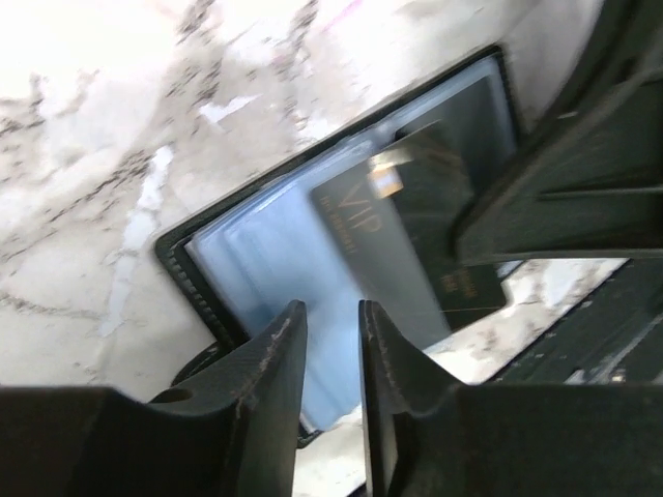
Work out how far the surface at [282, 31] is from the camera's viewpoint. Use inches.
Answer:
The surface at [282, 31] sits about 5.7 inches away.
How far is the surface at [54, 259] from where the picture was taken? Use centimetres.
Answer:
About 12.9 centimetres from the camera.
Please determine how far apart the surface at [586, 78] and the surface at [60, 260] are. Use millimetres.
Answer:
Best guess: 177 millimetres.
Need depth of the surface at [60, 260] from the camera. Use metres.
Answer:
Somewhere near 0.130 metres.
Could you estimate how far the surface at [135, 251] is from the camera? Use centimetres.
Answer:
Looks like 13.9 centimetres.
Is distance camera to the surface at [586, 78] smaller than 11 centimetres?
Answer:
no
